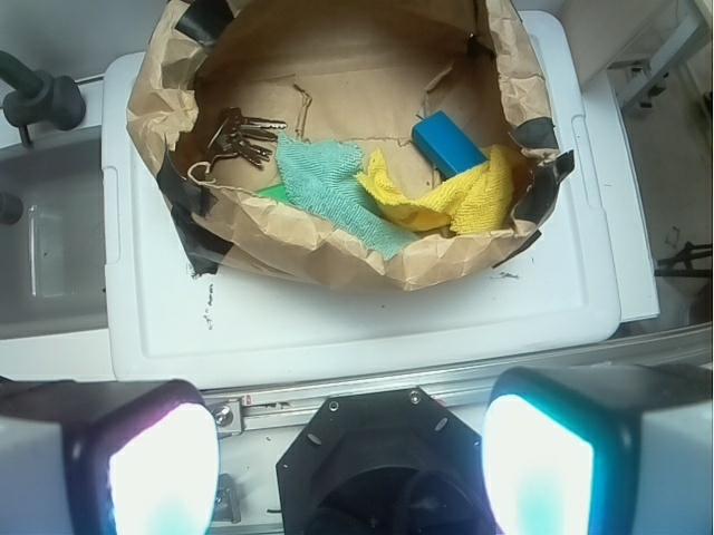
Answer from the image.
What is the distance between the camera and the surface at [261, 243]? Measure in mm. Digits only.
189
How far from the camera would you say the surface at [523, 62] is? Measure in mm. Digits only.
193
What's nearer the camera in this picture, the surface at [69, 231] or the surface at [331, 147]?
surface at [331, 147]
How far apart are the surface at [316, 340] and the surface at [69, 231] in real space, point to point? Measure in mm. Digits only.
247
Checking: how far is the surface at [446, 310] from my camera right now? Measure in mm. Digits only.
282
